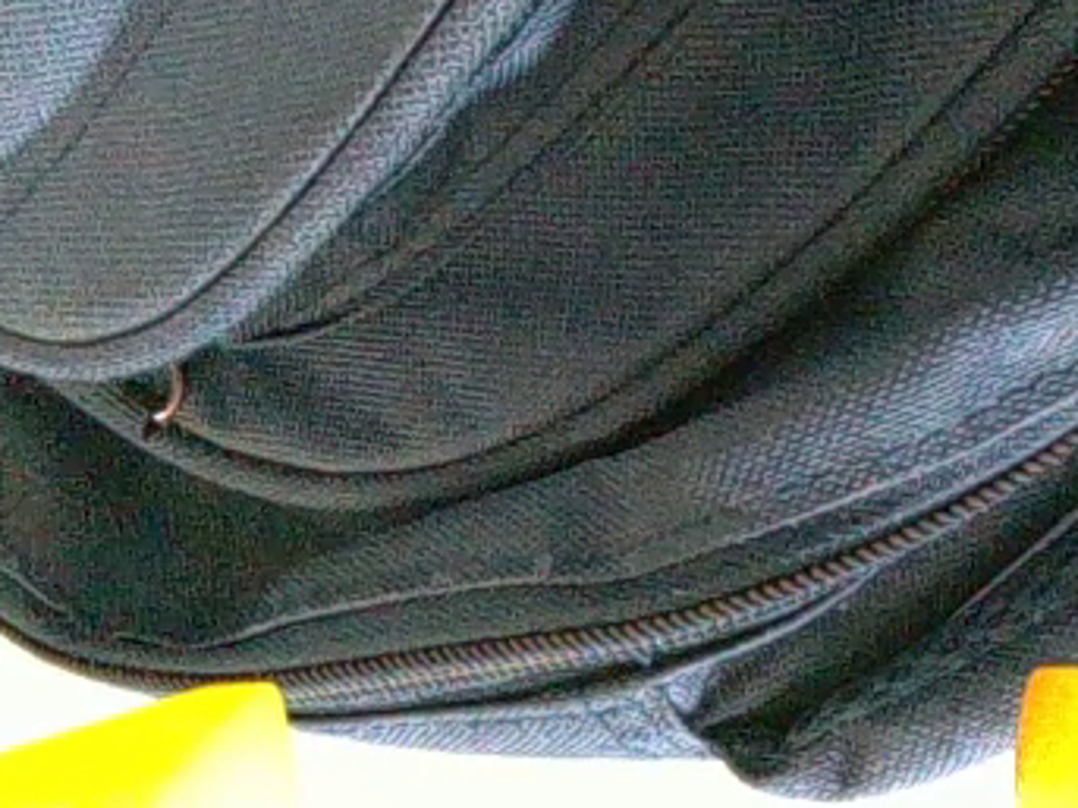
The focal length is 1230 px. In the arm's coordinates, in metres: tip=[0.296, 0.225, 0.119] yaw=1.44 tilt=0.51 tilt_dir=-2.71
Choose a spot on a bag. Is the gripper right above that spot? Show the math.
Bag: pixel (1048, 177)
Where the gripper would land: (776, 574)
Error right in the picture ~ 0.030 m
Error up in the picture ~ 0.044 m
Picture right, in the arm's axes = (cos(yaw), sin(yaw)) = (cos(1.44), sin(1.44)) = (0.130, 0.991)
Picture up, in the arm's axes = (-sin(yaw), cos(yaw)) = (-0.991, 0.130)
Move = error right * picture right + error up * picture up = 0.030 * (0.130, 0.991) + 0.044 * (-0.991, 0.130) = (-0.040, 0.035) m
Goal = tip + move = (0.296, 0.225) + (-0.040, 0.035) = (0.256, 0.260) m
Distance to move = sqrt((-0.040)**2 + 0.035**2) = 0.053 m
Lined up (within 0.02 m)? 0.053 >= 0.02, so no
